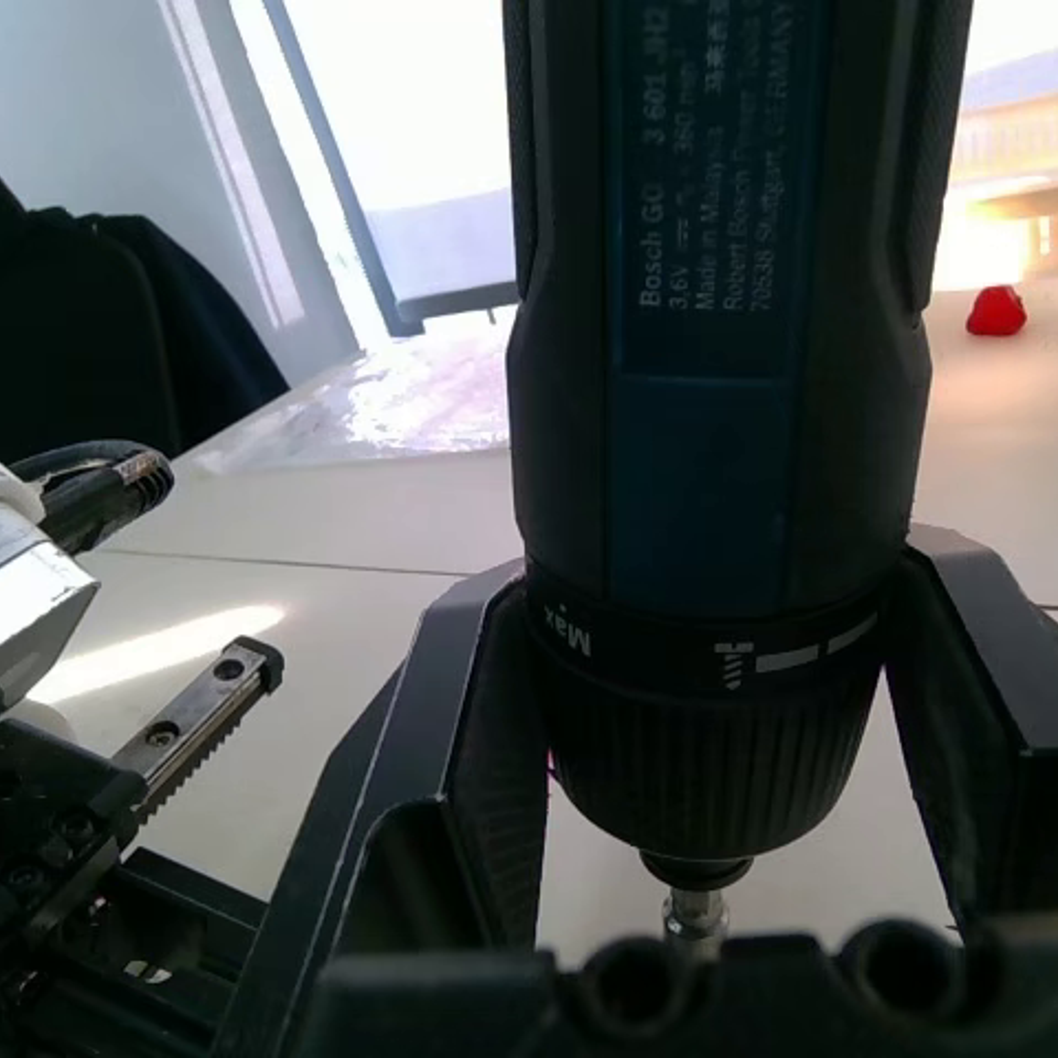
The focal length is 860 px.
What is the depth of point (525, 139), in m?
0.07
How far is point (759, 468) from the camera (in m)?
0.07
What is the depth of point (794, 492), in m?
0.07
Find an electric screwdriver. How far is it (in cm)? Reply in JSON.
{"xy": [730, 164], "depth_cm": 6.0}
